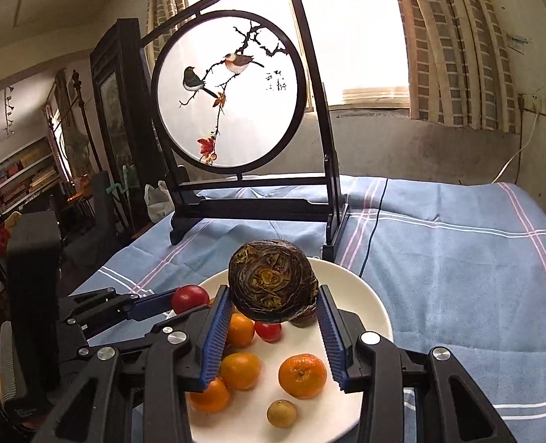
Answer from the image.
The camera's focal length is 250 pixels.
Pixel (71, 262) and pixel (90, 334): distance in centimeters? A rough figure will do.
205 cm
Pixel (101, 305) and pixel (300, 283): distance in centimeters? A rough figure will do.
16 cm
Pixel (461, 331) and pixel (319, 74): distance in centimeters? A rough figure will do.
37 cm
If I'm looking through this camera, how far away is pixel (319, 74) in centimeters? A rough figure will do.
29 cm
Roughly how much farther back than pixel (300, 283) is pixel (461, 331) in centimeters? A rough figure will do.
8 cm
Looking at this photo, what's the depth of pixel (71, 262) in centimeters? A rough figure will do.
150 cm
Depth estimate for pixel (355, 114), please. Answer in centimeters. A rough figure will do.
91 cm
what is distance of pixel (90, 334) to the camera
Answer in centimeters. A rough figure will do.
13 cm
